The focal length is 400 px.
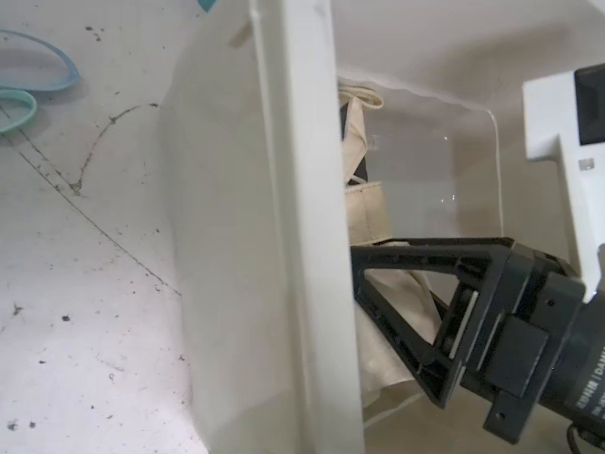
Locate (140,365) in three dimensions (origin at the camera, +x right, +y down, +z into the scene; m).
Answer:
(-0.076, 0.062, 0.195)

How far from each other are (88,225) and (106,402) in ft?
0.246

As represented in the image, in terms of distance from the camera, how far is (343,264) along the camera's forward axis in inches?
3.11

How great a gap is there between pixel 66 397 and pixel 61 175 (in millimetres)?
88

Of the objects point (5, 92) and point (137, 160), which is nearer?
point (5, 92)

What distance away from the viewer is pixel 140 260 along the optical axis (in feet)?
0.652

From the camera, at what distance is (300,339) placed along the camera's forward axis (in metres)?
0.076

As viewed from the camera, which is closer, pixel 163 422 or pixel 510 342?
pixel 510 342

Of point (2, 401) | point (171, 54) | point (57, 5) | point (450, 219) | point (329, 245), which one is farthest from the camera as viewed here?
point (450, 219)

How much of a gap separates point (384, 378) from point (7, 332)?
16.1cm

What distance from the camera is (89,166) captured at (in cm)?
19.0

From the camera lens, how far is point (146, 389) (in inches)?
7.72

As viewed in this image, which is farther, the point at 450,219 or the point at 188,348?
the point at 450,219

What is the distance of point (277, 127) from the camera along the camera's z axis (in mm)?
78

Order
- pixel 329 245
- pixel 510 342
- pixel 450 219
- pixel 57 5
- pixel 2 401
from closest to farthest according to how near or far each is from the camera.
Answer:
pixel 329 245
pixel 510 342
pixel 2 401
pixel 57 5
pixel 450 219

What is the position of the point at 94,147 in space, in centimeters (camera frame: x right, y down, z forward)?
(-9.1, -3.2, 19.2)

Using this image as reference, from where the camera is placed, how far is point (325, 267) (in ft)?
0.252

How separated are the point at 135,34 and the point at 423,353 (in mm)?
190

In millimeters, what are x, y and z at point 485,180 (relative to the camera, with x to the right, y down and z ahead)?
(151, -36, 321)

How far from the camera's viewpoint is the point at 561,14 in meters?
0.179

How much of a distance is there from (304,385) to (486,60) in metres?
0.214

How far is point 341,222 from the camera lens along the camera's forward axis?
0.260 feet

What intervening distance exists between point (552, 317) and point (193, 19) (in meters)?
0.213
